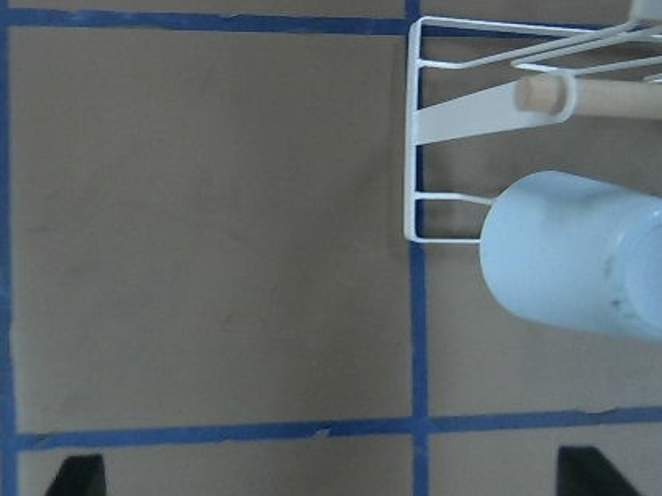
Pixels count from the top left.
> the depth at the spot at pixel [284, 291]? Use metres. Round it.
Somewhere near 0.43 m.
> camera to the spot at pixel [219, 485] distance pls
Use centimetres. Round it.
I'd estimate 43 cm.
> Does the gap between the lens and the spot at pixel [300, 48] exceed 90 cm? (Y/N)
N
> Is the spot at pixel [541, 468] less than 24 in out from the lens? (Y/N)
Y
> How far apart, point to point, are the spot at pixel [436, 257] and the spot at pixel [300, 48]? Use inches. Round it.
I'd say 6 in.
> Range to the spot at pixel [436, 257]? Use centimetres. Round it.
About 45 cm.
